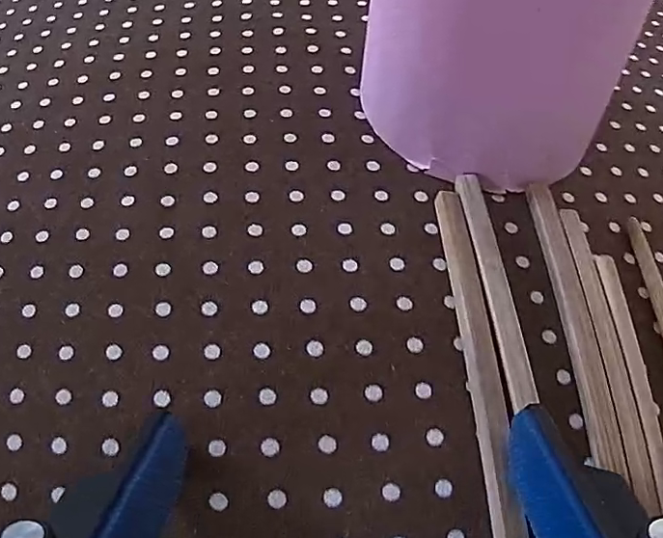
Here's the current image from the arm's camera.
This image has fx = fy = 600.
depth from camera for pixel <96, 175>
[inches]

The depth of pixel <96, 175> is 6.5 inches.

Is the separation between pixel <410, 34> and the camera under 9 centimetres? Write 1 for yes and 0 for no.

0

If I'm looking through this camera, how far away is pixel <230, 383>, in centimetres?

From the viewpoint of this photo, pixel <230, 383> is 13.2 centimetres away.

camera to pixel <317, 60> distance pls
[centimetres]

The estimated depth of pixel <317, 60> from the camera is 20.2 centimetres.

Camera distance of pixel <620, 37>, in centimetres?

The camera is separated from pixel <620, 37> by 13.3 centimetres.

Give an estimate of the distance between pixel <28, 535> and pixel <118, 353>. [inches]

The actual distance between pixel <28, 535> and pixel <118, 353> is close to 2.6 inches.

